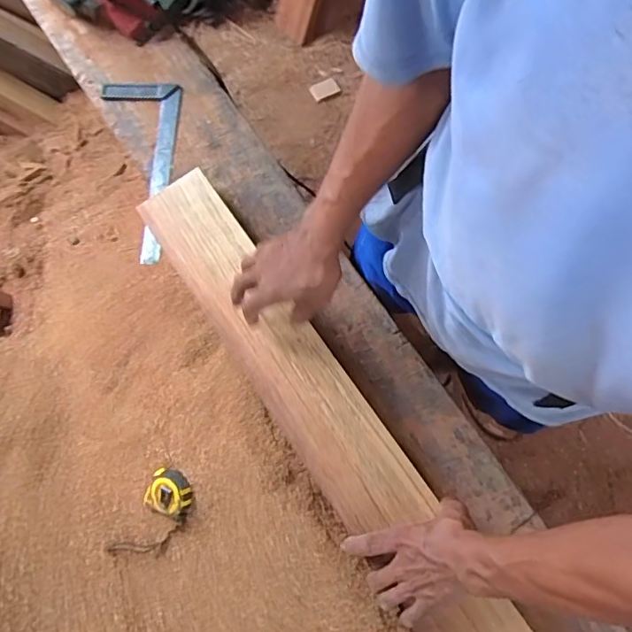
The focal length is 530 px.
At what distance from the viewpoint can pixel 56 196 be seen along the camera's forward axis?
1217mm

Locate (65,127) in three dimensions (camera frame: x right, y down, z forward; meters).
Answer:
(-0.633, -0.479, 1.331)

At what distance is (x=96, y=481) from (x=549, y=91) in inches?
33.12

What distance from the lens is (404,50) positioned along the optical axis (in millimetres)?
366

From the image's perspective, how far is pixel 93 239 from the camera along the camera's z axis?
1.087 meters

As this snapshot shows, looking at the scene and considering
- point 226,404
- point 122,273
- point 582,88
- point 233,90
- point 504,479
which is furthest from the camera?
point 233,90

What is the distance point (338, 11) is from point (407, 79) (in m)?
1.265

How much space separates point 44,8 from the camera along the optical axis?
89.2 centimetres

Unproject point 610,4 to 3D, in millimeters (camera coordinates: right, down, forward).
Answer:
(102, -107, 181)

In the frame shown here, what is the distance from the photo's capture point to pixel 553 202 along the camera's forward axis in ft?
0.839

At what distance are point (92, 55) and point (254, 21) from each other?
30.98 inches

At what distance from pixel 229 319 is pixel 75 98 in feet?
3.331

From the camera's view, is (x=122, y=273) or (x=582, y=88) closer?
(x=582, y=88)

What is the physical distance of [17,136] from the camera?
4.187 ft

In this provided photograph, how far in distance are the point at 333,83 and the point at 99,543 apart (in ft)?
4.173

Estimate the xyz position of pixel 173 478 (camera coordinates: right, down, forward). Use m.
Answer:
(-0.213, 0.242, 0.782)

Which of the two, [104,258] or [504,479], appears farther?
[104,258]

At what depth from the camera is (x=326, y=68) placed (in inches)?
59.08

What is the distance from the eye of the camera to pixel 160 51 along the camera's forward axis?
87.0 cm

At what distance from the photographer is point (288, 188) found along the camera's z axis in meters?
0.800

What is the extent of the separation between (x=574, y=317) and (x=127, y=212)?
3.272 ft

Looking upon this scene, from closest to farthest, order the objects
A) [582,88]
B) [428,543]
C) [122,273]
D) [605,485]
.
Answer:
1. [582,88]
2. [428,543]
3. [122,273]
4. [605,485]

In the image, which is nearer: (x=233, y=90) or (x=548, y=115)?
(x=548, y=115)
